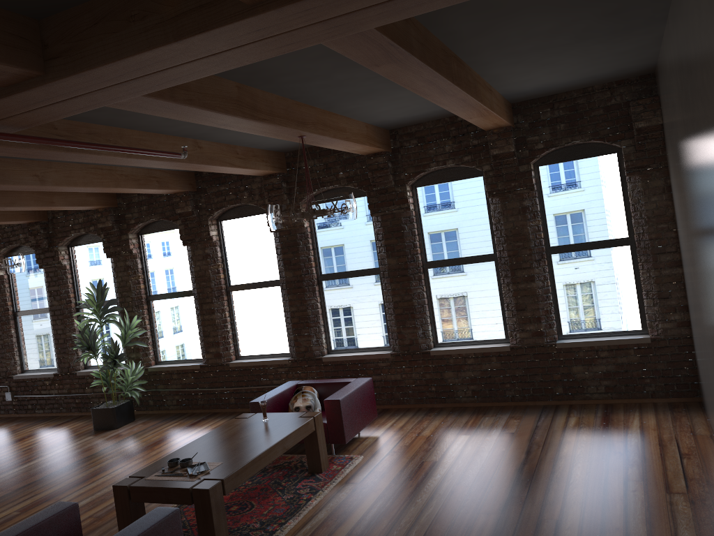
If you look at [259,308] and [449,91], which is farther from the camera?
[259,308]

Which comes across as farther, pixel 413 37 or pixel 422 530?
pixel 422 530

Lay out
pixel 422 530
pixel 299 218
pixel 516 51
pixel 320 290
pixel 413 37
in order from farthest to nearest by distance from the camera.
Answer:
pixel 320 290 > pixel 299 218 > pixel 516 51 > pixel 422 530 > pixel 413 37

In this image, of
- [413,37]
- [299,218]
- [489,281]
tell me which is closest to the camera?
[413,37]

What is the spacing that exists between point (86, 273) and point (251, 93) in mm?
6464

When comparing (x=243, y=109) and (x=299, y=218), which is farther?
(x=299, y=218)

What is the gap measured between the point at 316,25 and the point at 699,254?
135 inches

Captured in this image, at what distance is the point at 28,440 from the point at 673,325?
8.42 meters

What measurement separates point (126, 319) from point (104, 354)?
844mm

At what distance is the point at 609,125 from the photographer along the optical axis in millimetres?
6492

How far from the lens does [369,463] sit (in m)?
5.90

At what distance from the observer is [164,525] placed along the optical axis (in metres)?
3.78

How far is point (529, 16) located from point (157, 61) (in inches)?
94.0

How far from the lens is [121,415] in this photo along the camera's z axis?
8663 millimetres

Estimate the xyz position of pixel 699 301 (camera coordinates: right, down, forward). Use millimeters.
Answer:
(2804, 504, 5053)

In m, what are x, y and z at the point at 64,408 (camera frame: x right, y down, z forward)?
(-4.71, 2.72, 9.95)

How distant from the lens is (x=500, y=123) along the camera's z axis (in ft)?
21.3

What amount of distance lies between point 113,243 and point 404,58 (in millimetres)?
7037

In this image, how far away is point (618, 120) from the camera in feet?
21.2

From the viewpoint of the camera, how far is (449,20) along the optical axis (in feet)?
12.6

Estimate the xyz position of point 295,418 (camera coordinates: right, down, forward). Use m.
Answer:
(-0.57, 1.68, 5.79)

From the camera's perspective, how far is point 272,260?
27.8ft

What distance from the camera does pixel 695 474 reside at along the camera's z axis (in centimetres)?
470
